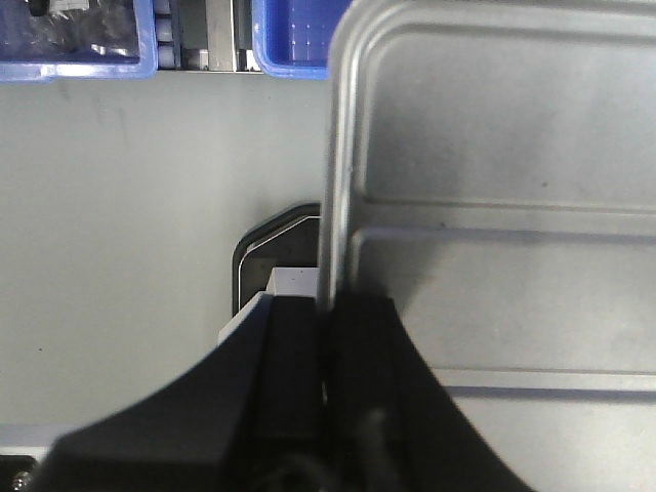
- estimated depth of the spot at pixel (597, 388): 13 centimeters
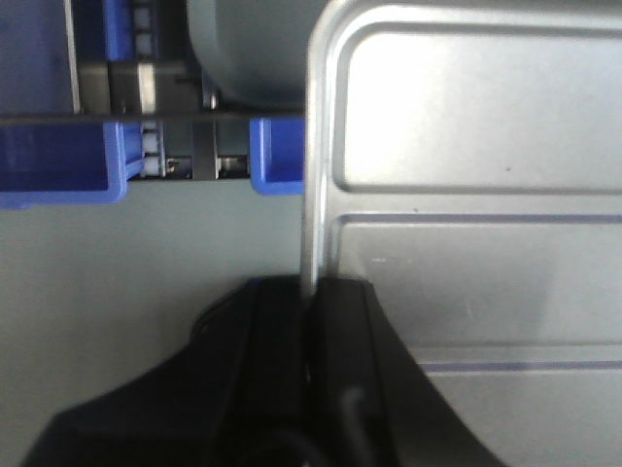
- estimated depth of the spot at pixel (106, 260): 93 centimeters
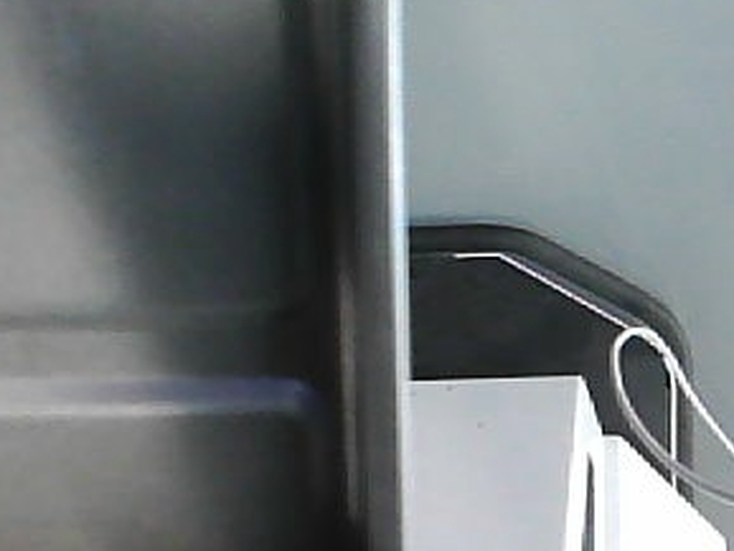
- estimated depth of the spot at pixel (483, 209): 112 centimeters
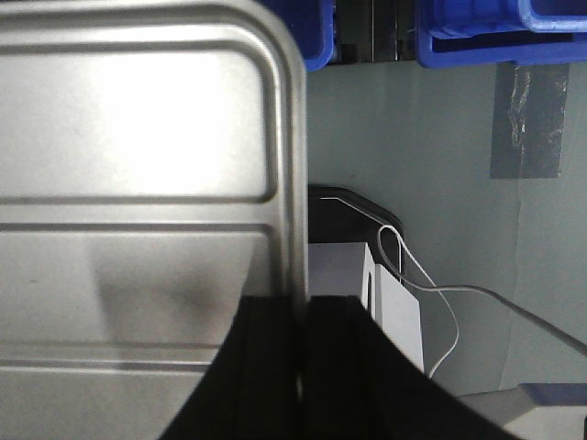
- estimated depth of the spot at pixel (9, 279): 14 centimeters
